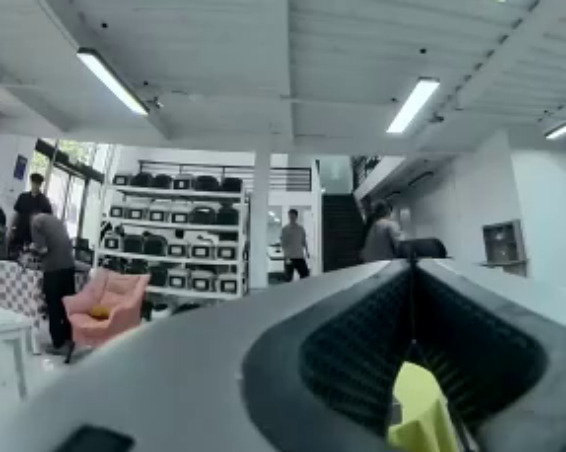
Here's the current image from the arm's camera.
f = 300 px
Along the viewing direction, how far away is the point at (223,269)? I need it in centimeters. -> The point at (223,269) sits about 417.9 cm away.
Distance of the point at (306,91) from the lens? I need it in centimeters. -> Somewhere near 321.5 cm.
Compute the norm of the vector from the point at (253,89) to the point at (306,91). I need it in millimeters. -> Around 603 mm, point to point.
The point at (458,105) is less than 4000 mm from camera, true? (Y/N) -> Y.
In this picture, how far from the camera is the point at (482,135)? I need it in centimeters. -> Estimated at 390.7 cm.
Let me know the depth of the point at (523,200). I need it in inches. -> Its depth is about 133.4 in.
